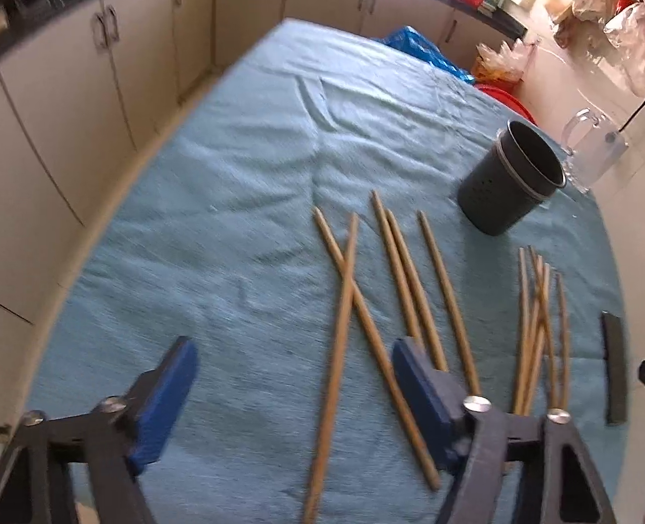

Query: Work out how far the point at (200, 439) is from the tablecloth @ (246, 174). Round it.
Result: 21 cm
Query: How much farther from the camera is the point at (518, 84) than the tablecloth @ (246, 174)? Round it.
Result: 70 cm
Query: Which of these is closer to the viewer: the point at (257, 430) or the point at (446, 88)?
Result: the point at (257, 430)
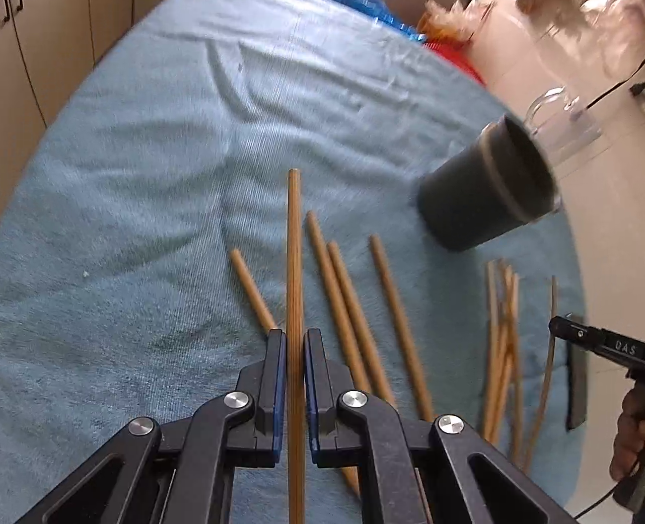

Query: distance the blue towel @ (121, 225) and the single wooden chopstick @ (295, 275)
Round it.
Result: 11 cm
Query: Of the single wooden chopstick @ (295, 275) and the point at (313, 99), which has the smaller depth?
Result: the single wooden chopstick @ (295, 275)
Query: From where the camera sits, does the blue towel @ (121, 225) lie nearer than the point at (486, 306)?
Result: yes
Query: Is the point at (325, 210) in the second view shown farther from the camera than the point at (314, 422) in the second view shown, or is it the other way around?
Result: the point at (325, 210) in the second view shown
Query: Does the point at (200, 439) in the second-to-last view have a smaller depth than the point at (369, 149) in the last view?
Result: yes
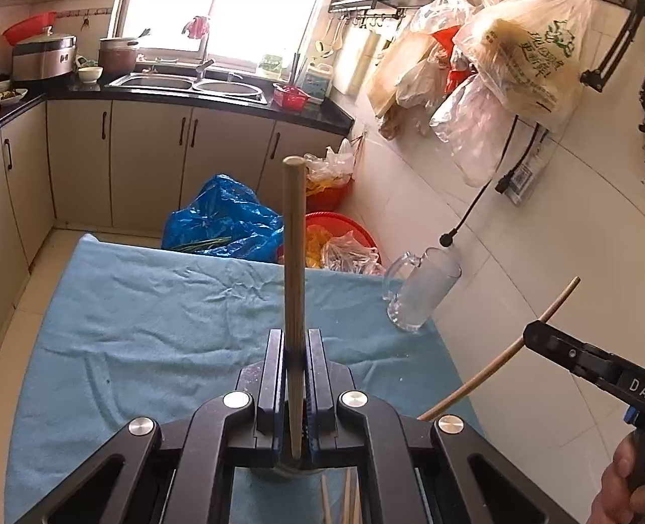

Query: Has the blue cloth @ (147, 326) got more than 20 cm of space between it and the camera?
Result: yes
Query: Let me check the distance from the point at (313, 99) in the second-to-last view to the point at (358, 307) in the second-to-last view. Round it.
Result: 18 cm
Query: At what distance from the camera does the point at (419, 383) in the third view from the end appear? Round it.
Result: 9 cm
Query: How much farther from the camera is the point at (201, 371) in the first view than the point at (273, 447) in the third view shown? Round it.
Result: 11 cm
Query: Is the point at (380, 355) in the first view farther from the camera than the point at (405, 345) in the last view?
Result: no
